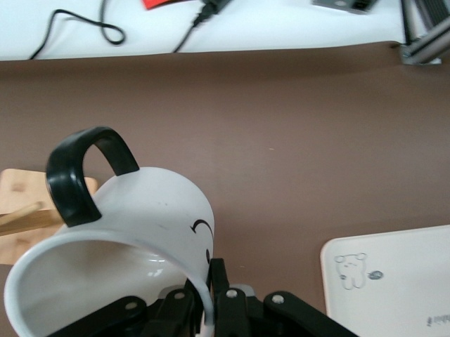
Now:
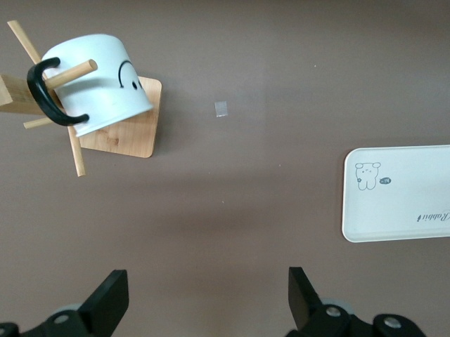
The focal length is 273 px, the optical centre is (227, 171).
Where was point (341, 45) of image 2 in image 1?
[297, 125]
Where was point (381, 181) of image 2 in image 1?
[370, 276]
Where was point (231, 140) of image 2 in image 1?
hidden
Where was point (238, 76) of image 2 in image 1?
[184, 167]
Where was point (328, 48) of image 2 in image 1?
[283, 129]
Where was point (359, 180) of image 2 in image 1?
[343, 277]
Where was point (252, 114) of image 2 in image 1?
hidden
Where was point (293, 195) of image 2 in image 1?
hidden
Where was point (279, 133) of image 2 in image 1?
[238, 228]
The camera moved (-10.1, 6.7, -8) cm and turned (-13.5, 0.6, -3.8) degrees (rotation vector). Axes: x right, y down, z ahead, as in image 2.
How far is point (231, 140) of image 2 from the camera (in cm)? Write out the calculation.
Same point in image 1: hidden, so can't triangulate
Estimated depth ≈ 57.9 cm
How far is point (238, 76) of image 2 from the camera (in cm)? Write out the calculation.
Same point in image 1: (184, 167)
Lens distortion: small
Corrected for the turn = (184, 167) rotated by (13.5, -0.6, 3.8) degrees = (182, 98)
Parallax in x = 182 − 238 = -56 px
Pixels from centre = 182 − 227 = -45 px
Depth = (focal length × move right − pixels from centre × move ahead) ÷ parallax = (273 × (-10.1) − (-45) × (-8)) ÷ (-56) = (-2757.3 − 360) ÷ (-56) = -3117.3 ÷ (-56) = 55.7 cm
